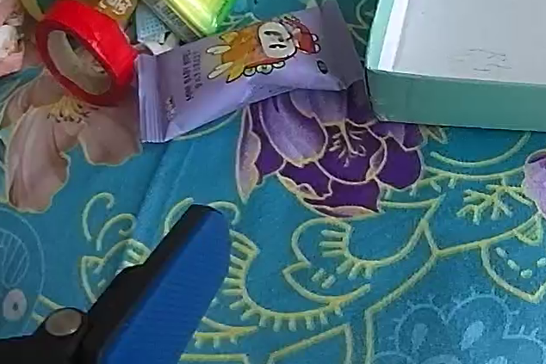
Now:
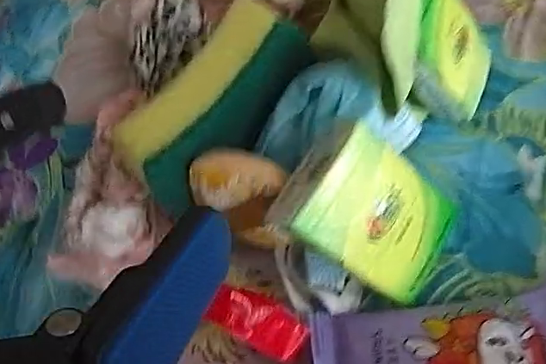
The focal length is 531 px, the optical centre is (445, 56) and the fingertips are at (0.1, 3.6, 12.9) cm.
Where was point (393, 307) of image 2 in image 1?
[199, 38]
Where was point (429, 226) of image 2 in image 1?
out of view
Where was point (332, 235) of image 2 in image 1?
out of view
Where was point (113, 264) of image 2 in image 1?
out of view
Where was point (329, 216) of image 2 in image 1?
out of view
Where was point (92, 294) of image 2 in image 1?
out of view
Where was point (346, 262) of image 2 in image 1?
out of view
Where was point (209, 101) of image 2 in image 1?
out of view
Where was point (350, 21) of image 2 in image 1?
out of view
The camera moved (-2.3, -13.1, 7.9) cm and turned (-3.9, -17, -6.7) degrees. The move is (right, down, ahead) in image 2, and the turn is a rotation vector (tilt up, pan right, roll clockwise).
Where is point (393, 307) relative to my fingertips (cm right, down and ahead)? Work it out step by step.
Match in image 1: (199, 38)
Lens distortion: too large to triangulate
Depth ≈ 19.3 cm
Right of the camera ≈ -2.1 cm
Down from the camera ≈ 10.0 cm
From the fingertips = (right, down, depth) − fingertips = (-2.1, 10.0, 19.3) − (0.1, 3.6, 12.9) = (-2.2, 6.4, 6.4) cm
Between the fingers? no
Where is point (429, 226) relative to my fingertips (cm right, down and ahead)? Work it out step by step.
Match in image 1: out of view, so can't triangulate
Depth ≈ 19.6 cm
Right of the camera ≈ -0.6 cm
Down from the camera ≈ 6.5 cm
From the fingertips = (right, down, depth) − fingertips = (-0.6, 6.5, 19.6) − (0.1, 3.6, 12.9) = (-0.7, 2.9, 6.7) cm
Between the fingers? no
